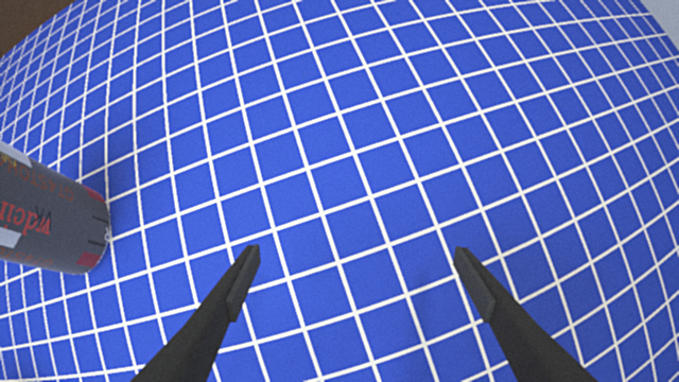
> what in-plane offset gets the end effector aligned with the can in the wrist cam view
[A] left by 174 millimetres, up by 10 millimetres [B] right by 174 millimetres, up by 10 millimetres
A
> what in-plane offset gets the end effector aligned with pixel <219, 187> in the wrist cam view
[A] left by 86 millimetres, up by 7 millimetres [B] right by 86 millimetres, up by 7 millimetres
A
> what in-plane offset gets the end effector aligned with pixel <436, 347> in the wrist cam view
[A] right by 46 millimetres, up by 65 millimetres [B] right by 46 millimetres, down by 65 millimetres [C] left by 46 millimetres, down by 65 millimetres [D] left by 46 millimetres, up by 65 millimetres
B
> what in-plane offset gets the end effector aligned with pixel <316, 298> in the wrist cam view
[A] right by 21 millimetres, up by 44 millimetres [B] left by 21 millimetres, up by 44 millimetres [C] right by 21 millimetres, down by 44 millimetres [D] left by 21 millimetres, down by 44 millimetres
D
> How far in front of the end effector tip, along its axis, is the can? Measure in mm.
6 millimetres
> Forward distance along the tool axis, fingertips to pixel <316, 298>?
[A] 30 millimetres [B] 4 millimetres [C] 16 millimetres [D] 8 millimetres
A
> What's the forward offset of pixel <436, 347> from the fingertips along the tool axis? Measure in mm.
10 millimetres
